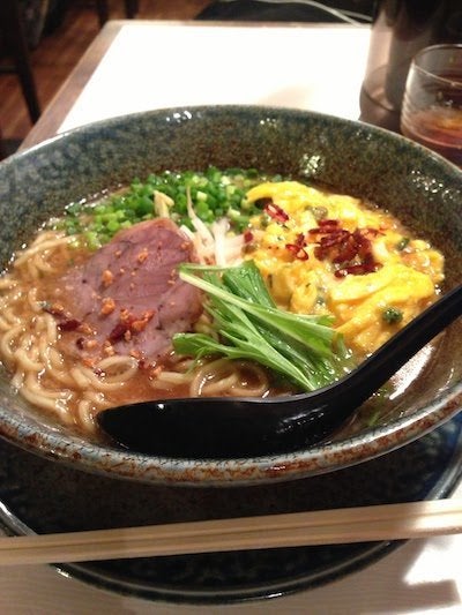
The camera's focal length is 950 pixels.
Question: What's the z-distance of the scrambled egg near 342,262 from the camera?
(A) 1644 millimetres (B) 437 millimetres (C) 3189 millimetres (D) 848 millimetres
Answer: (B)

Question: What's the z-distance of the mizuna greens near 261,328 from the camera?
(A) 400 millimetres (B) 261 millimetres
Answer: (A)

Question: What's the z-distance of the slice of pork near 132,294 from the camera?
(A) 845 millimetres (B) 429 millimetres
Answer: (B)

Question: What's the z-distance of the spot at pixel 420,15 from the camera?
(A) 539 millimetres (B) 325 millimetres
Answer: (A)

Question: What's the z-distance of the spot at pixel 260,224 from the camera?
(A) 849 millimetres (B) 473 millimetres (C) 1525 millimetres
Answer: (B)

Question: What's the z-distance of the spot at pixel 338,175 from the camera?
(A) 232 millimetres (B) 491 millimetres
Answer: (B)

